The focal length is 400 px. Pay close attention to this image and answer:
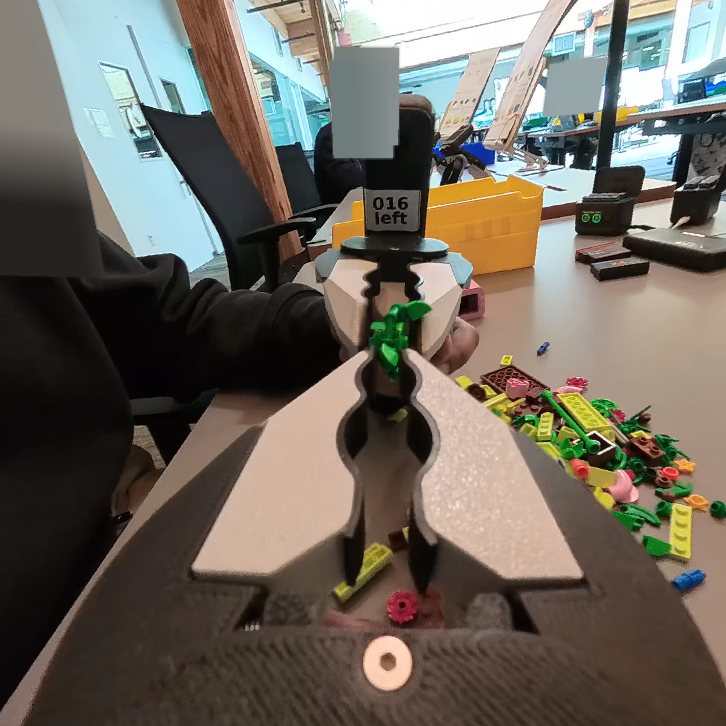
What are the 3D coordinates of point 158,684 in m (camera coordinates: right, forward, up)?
(-0.024, 0.047, -0.039)

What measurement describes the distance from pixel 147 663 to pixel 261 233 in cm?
124.1

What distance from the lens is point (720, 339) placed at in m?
0.31

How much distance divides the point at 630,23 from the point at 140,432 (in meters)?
7.18

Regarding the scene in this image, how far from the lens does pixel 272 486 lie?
7.9 cm

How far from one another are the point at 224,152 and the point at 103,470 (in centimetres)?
150.9

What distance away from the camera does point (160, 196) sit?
4.58 metres

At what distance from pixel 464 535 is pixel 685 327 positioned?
0.39m

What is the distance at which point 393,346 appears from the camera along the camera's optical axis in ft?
0.50

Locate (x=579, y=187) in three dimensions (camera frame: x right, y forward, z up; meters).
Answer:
(0.512, 0.931, 0.406)

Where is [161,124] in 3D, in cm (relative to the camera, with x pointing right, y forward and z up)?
(-55.5, 120.6, 65.9)

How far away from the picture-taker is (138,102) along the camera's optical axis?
450.7cm

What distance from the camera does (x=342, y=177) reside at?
7.035ft

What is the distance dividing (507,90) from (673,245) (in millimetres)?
1186

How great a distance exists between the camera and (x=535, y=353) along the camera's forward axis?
1.158ft

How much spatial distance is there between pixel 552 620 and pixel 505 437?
41 mm

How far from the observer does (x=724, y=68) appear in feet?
6.49

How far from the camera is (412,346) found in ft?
0.54
